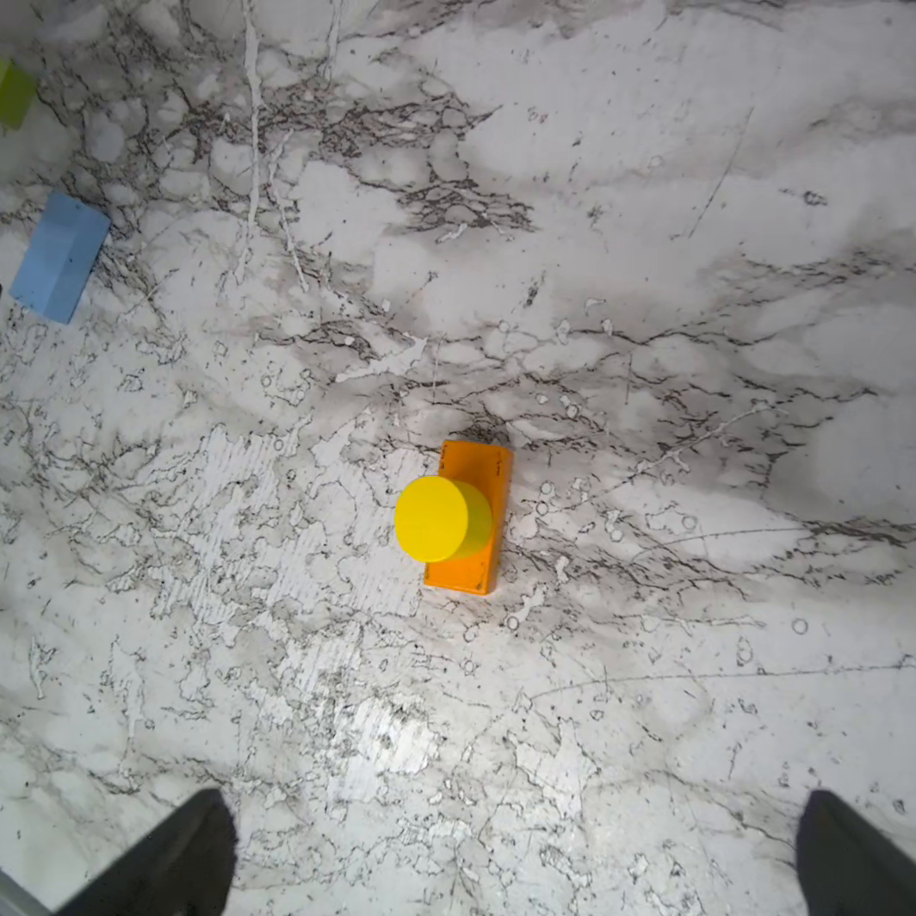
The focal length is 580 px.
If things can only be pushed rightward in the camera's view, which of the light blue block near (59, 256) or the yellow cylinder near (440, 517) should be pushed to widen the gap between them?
the yellow cylinder
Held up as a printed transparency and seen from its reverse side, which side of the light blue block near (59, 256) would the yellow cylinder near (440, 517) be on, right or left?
left
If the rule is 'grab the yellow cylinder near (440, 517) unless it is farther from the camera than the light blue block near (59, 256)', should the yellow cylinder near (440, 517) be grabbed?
yes
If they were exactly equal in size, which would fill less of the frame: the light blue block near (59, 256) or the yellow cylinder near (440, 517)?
the light blue block
